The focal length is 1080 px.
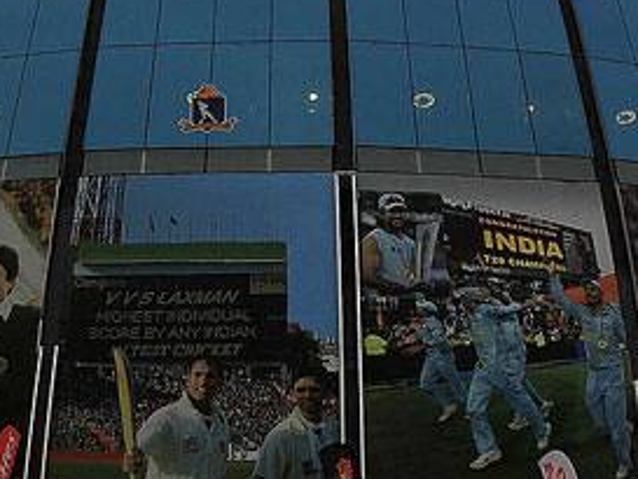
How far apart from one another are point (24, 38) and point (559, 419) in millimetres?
23745

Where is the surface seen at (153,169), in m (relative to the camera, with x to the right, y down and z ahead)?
(-5.79, -2.45, 37.06)

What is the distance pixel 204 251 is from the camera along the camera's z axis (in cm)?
3565

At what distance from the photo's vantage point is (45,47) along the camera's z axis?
39.8 m

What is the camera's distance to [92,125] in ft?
125

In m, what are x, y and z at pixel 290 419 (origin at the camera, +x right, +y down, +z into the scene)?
(-0.91, 5.59, 34.01)

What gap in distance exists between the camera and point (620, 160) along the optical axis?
39.4 metres

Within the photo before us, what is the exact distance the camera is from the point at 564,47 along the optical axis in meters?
41.3

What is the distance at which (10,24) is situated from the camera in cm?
4073

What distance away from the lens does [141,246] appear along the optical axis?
3581 centimetres

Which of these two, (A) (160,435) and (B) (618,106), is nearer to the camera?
(A) (160,435)

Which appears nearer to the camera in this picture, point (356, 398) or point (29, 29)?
point (356, 398)

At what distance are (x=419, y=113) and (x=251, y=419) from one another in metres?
12.4

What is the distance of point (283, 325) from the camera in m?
34.8

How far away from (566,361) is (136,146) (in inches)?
641

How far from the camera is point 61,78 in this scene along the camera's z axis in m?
39.0

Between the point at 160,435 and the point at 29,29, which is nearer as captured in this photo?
the point at 160,435

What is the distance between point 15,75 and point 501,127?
710 inches

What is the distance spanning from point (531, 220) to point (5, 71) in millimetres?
20018

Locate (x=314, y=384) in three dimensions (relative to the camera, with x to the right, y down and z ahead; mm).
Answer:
(-179, 4534, 34268)

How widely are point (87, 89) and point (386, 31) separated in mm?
11303
